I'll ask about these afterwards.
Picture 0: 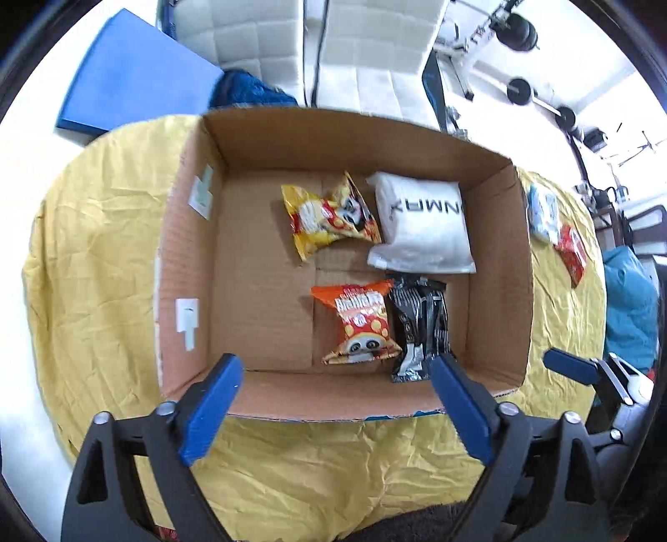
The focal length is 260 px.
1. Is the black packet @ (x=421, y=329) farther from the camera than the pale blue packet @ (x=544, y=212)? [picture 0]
no
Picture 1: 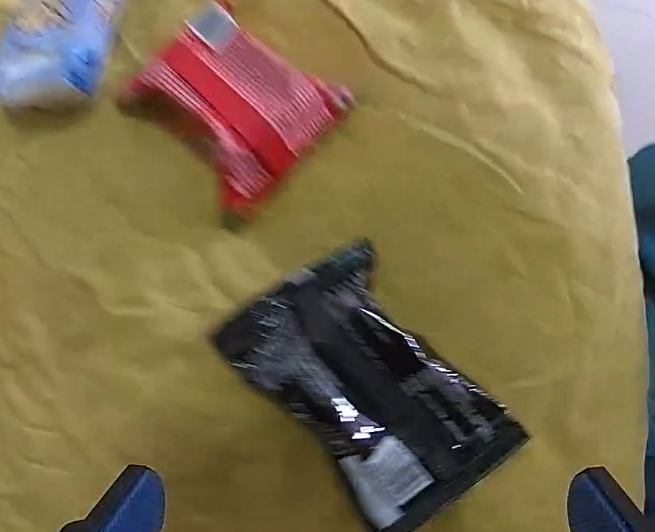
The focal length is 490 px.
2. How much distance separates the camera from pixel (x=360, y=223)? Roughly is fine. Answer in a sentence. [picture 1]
Its depth is about 8 inches.
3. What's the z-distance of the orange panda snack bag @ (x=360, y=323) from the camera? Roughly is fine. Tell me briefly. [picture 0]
About 9 inches from the camera.
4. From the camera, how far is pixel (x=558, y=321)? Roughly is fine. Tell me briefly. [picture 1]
About 8 inches.
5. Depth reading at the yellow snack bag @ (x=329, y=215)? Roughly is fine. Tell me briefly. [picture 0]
About 9 inches from the camera.
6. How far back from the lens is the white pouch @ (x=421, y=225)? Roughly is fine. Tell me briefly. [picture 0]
Roughly 9 inches from the viewpoint.
